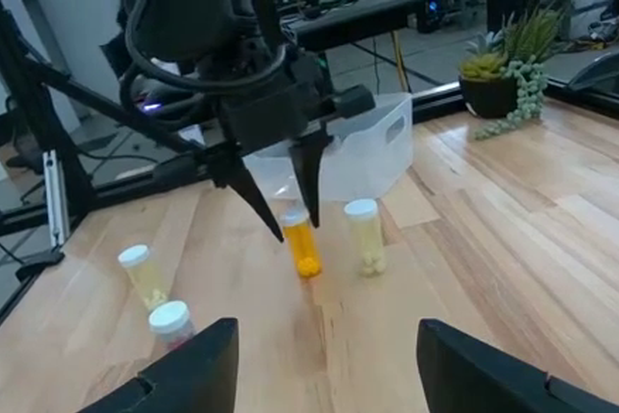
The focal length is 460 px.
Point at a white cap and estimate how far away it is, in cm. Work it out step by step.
Pixel: (170, 316)
Edge pixels: (150, 325), (188, 310)
Size in the image = sqrt((188 - 150)^2 + (325 - 310)^2) = 41 px
True size ≈ 2.6 cm
Depth = focal length * true size / size in the image = 460 * 2.6 / 41 = 29.2 cm
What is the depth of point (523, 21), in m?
0.592
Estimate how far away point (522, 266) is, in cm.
34.5
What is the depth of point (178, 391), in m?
0.068
